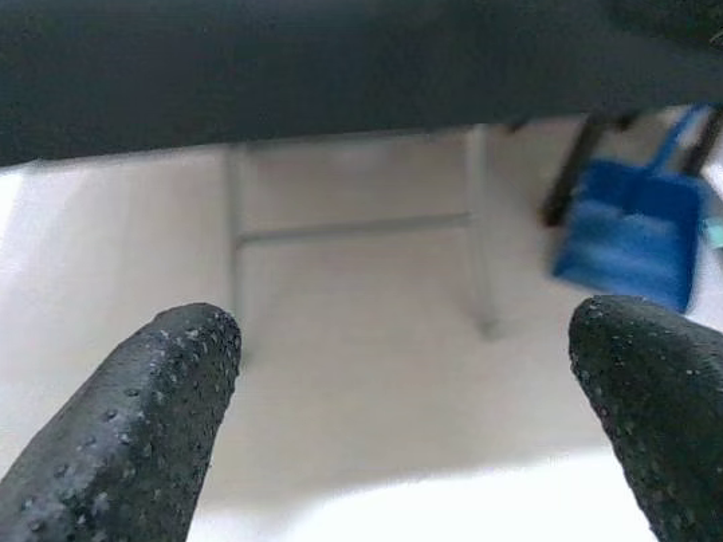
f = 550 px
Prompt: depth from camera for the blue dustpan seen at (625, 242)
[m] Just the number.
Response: 0.967

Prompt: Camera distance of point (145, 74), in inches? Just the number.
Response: 12.3

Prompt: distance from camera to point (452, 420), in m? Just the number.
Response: 0.874

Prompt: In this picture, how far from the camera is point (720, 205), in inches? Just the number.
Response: 37.3

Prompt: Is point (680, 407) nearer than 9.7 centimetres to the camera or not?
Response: Yes.

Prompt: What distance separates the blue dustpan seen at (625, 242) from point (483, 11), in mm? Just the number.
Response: 770

